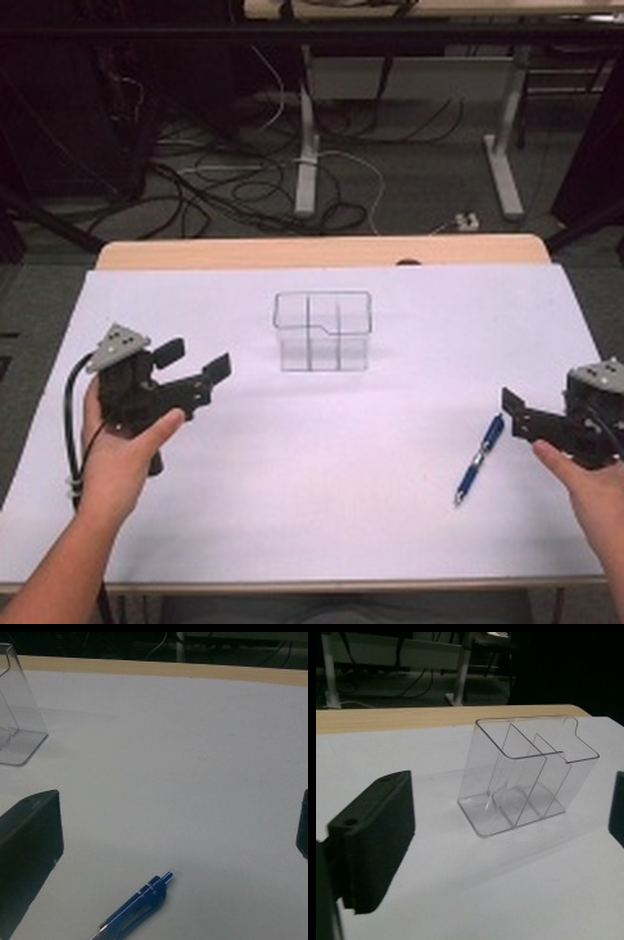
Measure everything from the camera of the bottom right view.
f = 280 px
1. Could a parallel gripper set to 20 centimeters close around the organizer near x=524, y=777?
yes
